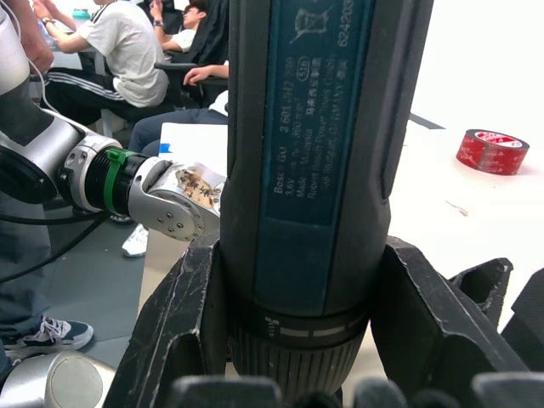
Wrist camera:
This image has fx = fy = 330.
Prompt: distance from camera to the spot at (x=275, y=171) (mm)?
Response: Looks like 61 mm.

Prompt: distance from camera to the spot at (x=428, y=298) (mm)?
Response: Looks like 60 mm.

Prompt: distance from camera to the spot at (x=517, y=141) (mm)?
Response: Looks like 590 mm.

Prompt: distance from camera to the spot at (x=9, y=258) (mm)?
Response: Looks like 728 mm.

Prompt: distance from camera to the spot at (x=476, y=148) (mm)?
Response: Looks like 585 mm.

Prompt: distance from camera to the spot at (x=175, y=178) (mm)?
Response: Looks like 261 mm.

